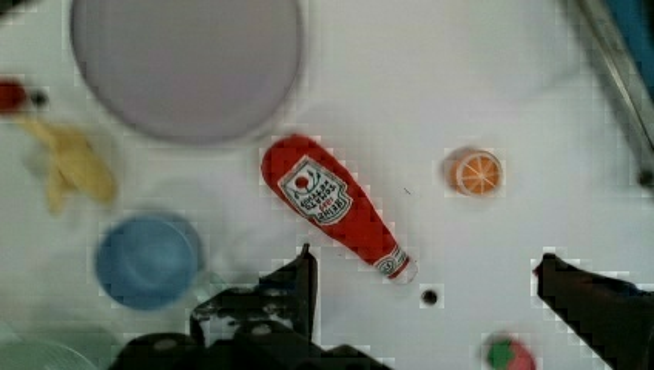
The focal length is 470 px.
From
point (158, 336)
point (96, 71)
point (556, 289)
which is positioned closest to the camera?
point (158, 336)

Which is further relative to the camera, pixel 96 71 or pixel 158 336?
pixel 96 71

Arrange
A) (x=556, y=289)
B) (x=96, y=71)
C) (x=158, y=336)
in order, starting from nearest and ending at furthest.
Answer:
(x=158, y=336)
(x=556, y=289)
(x=96, y=71)

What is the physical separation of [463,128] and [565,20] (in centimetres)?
17.2

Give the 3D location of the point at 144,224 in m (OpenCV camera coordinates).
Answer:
(-0.211, 0.049, 0.530)

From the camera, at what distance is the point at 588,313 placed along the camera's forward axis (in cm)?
14.0

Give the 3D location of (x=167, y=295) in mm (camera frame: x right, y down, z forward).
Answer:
(-182, 126, 522)

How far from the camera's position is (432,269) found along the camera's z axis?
20.76 inches

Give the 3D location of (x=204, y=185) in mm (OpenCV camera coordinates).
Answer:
(-144, 7, 529)

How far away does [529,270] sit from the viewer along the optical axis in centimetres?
52.8

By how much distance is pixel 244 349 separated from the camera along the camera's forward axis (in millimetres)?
98

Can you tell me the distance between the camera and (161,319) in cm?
52.4

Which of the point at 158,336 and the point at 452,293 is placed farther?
the point at 452,293

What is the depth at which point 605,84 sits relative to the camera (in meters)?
0.546

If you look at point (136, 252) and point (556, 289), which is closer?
point (556, 289)

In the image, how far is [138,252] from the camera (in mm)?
528

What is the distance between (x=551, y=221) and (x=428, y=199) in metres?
0.139

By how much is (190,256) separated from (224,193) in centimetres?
7.9

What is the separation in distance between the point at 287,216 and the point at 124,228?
181mm

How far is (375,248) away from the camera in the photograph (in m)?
0.493

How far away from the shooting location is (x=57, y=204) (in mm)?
530

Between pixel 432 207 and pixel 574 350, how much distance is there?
0.215 m

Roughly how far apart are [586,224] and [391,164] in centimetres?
22.7
